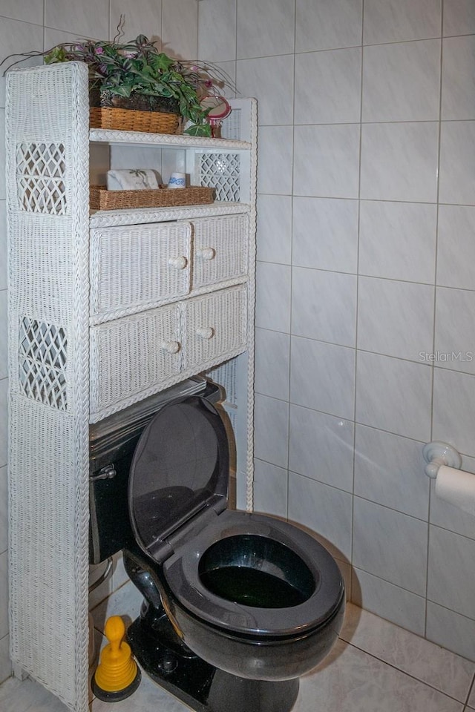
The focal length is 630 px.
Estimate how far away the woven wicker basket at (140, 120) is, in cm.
145.9
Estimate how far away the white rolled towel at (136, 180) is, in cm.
157.6
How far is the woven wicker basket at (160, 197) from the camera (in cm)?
153.8
